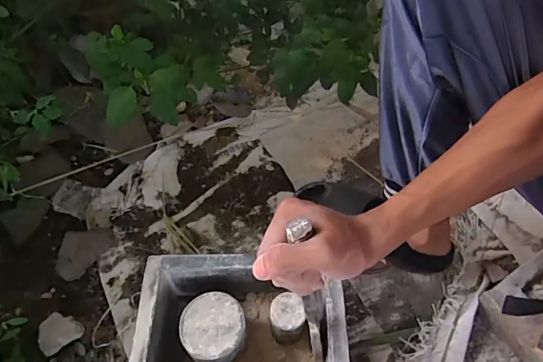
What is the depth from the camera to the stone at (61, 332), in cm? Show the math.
Edge pixels: (39, 349), (81, 323)
Physical size across the view ≈ 6.7 cm
Size in the image = √((81 - 39)² + (349 - 323)²) = 49 px
Focal length ≈ 420 px
Distance from the camera = focal length · physical size / size in the image = 420 · 6.7 / 49 = 57.4 cm
